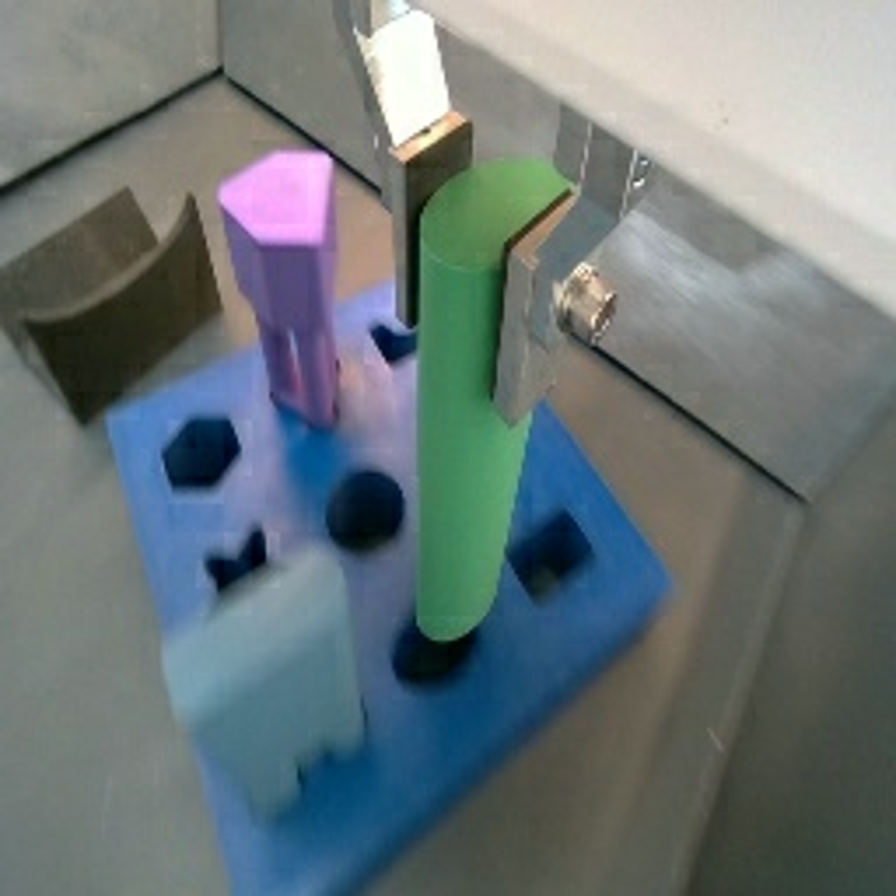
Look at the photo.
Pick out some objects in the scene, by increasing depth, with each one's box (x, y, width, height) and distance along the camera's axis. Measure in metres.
light blue block: [164, 546, 200, 270], 0.158 m
purple peg: [217, 150, 123, 277], 0.243 m
dark gray curved block: [0, 189, 220, 235], 0.345 m
blue board with holes: [108, 287, 560, 609], 0.350 m

